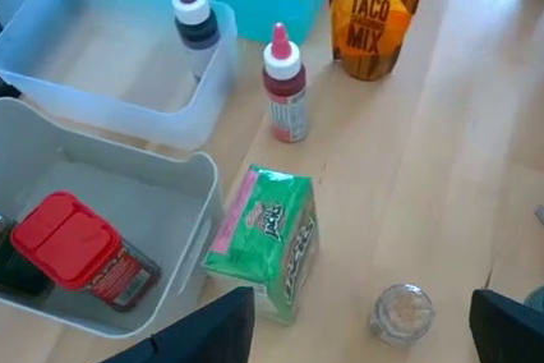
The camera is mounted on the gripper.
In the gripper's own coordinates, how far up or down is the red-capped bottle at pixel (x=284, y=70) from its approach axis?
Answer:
It's 6.5cm up in the gripper's frame.
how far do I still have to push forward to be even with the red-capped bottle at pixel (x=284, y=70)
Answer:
Around 23.8cm to go.
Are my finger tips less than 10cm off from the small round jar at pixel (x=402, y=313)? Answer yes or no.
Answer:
No
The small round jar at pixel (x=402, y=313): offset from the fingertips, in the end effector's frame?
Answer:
Move the gripper 4.4cm right, 9.1cm down and 14.9cm forward.
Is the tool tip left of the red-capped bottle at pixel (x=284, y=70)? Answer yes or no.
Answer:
No
